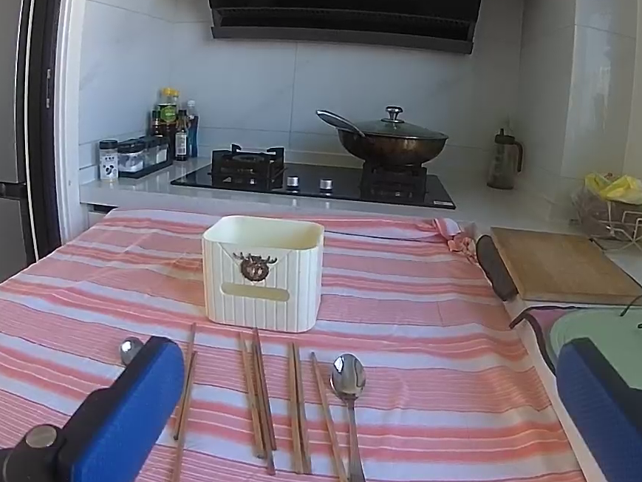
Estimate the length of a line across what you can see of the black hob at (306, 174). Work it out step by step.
Real size ≈ 70.1 cm
Edges: (210, 165), (443, 187)
Apparent size = √((443 - 210)² + (187 - 165)²) = 234 px
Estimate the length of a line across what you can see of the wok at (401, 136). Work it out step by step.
Real size ≈ 30.2 cm
Edges: (338, 136), (446, 136)
Apparent size = 446 - 338 = 108 px
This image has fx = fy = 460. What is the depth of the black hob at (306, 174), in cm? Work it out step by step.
Distance = focal length × real size / apparent size = 460 × 70.1 / 234 = 137.8 cm
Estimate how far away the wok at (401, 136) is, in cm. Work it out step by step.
Distance = focal length × real size / apparent size = 460 × 30.2 / 108 = 128.6 cm
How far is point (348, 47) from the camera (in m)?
1.530
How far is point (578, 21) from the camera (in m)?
1.005
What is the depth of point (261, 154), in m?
1.398
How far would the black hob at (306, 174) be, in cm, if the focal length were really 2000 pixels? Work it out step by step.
Distance = focal length × real size / apparent size = 2000 × 70.1 / 234 = 599.1 cm
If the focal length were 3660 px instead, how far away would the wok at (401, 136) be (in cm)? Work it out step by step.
Distance = focal length × real size / apparent size = 3660 × 30.2 / 108 = 1023.4 cm
